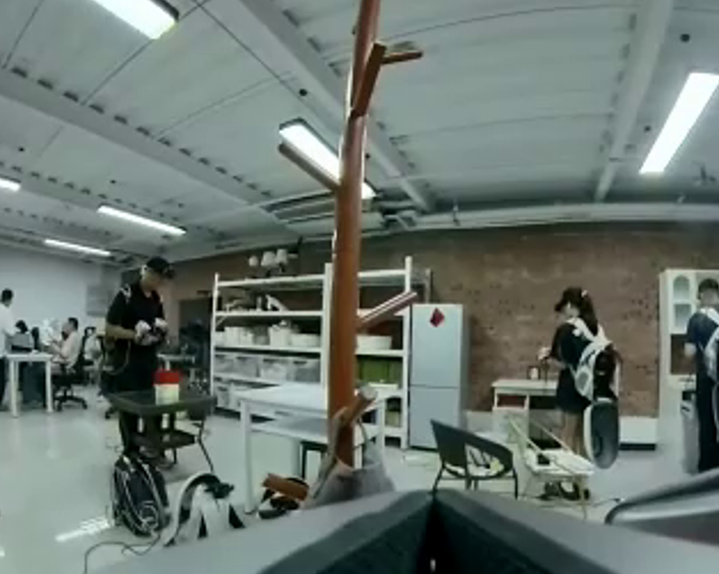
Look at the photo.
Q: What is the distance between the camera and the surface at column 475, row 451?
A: ~1.68 metres
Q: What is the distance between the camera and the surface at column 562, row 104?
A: ~2.04 metres
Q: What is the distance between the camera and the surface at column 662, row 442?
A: ~2.30 metres
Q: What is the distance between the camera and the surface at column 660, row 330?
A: ~2.61 metres
